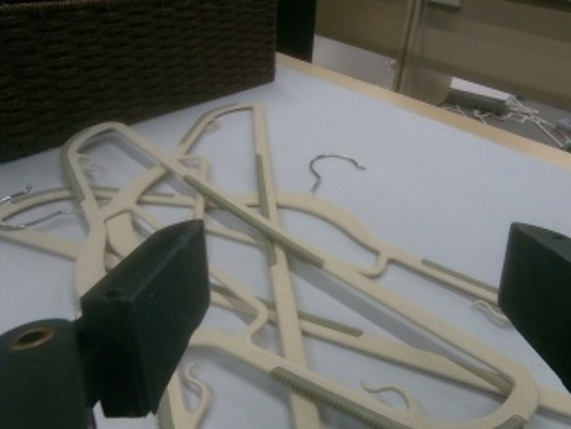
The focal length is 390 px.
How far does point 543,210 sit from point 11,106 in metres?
0.469

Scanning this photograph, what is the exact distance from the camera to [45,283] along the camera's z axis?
0.255m

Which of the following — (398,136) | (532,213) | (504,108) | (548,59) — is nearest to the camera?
(532,213)

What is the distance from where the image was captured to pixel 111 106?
407 mm

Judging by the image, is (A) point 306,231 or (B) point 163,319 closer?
(B) point 163,319

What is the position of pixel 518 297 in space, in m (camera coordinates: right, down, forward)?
(0.054, 0.019, 0.086)

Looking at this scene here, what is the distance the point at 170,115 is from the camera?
1.491 feet

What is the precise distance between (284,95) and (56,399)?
0.495m

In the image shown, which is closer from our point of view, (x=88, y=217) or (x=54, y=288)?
(x=54, y=288)

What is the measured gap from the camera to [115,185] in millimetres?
341

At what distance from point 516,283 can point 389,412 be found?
0.425 ft

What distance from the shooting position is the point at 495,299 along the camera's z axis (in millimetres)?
239

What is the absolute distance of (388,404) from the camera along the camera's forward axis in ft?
0.631

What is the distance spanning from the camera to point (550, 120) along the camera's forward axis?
2017 millimetres

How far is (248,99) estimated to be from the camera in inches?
19.62

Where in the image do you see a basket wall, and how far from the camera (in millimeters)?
[102, 61], 382 millimeters

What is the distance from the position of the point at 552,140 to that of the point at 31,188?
2162 mm

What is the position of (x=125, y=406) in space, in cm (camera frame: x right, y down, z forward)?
(-2.8, 3.4, 7.1)
